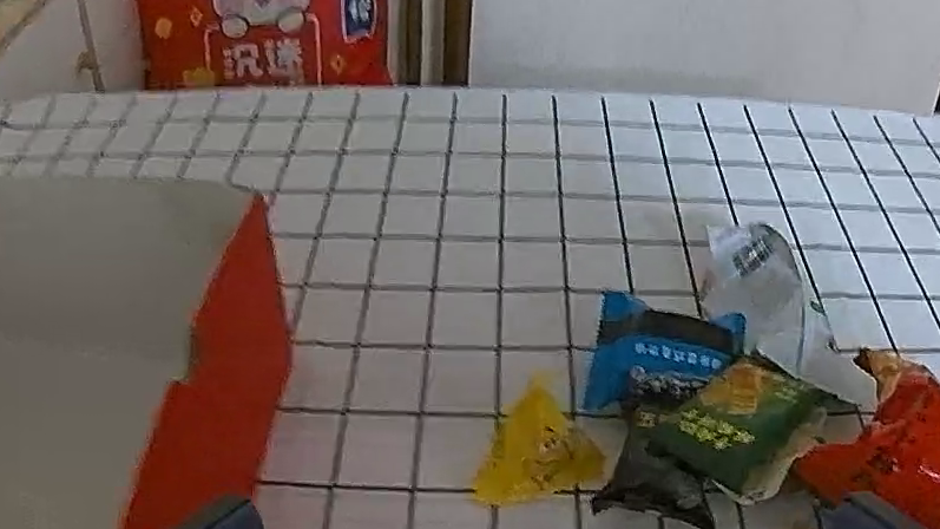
To reach the green packet at <750, 418> from the image centre, should the gripper move away from or towards the image's right edge?
[a] towards
[b] away from

a

Suppose a toy car drives from the green packet at <750, 418> straight to the photo's left side. Does it have to cross the middle of the photo?
[a] yes
[b] no

a

A vertical line starts at the photo's centre and slides sideways. To cross the blue packet at <652, 359> before reaching a side edge, which way should it slide, right or left?
[a] right
[b] left

a

